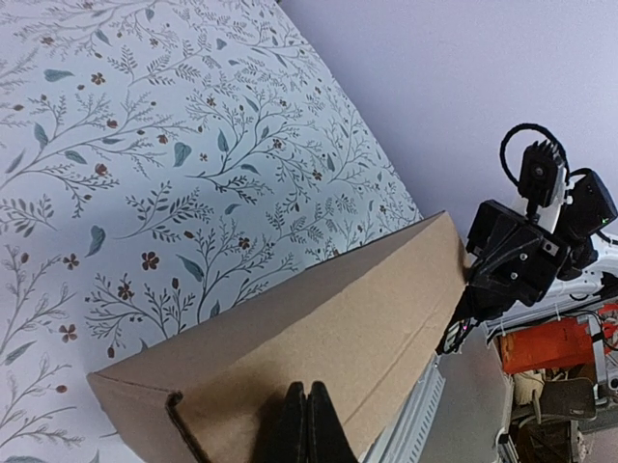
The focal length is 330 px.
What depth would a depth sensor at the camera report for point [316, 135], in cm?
Maybe 50.9cm.

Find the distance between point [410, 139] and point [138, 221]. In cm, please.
60.4cm or so.

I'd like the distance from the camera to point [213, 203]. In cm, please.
Roughly 32.7cm.

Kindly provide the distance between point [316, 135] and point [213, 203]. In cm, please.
They're about 24.5cm apart.

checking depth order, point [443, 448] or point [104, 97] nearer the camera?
Point [104, 97] is the nearer one.

